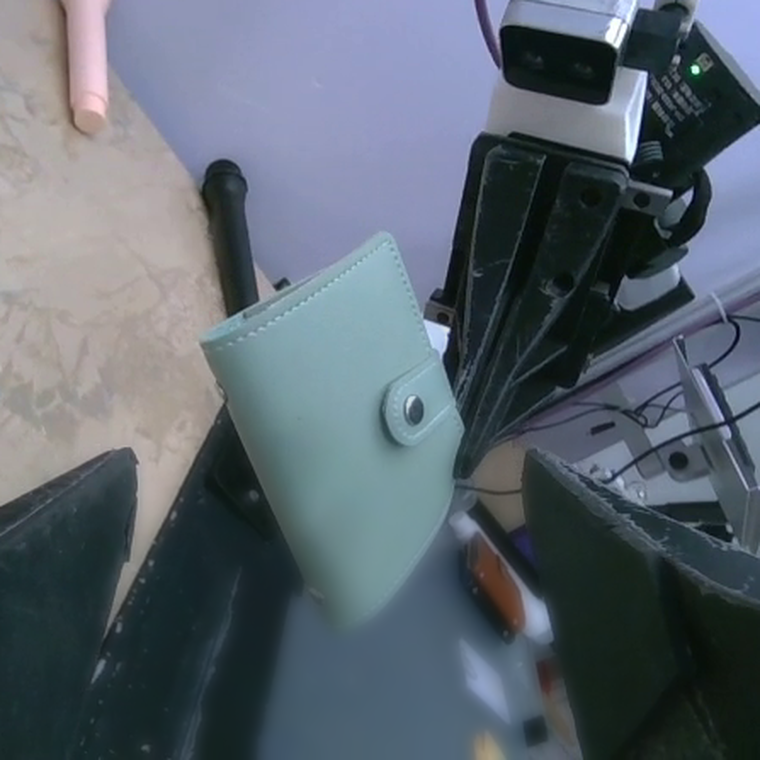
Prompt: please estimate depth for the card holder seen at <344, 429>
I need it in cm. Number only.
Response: 19.8

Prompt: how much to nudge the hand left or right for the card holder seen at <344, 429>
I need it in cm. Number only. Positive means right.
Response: 0.3

